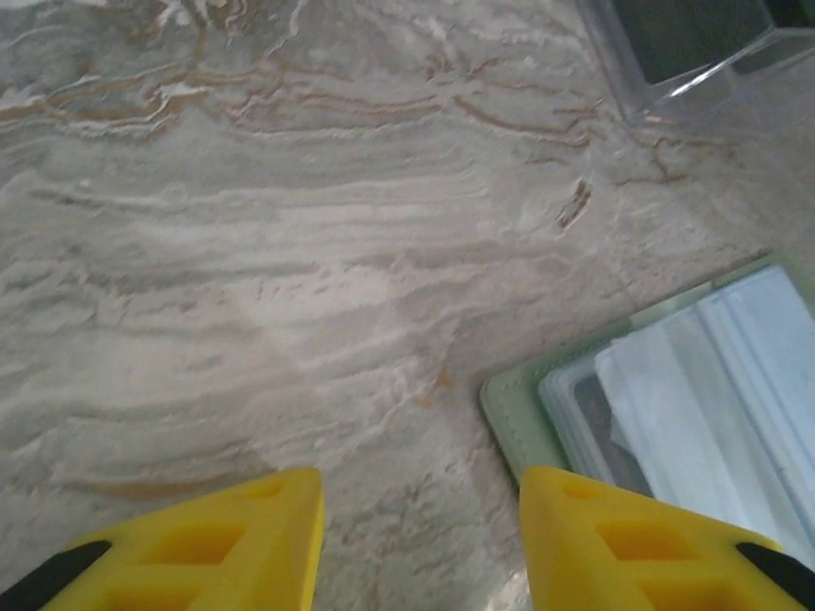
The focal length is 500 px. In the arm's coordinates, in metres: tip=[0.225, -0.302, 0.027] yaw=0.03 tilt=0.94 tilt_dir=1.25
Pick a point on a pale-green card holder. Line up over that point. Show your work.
Pale-green card holder: pixel (515, 405)
Going straight down, the gripper lands at: (393, 497)
Gap right in the picture ≈ 0.028 m
Gap up in the picture ≈ 0.021 m
Picture right, in the arm's axes = (cos(yaw), sin(yaw)) = (cos(0.03), sin(0.03)) = (1.000, 0.030)
Picture up, in the arm's axes = (-sin(yaw), cos(yaw)) = (-0.030, 1.000)
Move = gap right × picture right + gap up × picture up = 0.028 × (1.000, 0.030) + 0.021 × (-0.030, 1.000) = (0.027, 0.022) m
New position = tip + move = (0.225, -0.302) + (0.027, 0.022) = (0.252, -0.280) m
Distance to move = √(0.027² + 0.022²) = 0.035 m
Lined up already (within 0.02 m)? 0.035 ≥ 0.02, so no
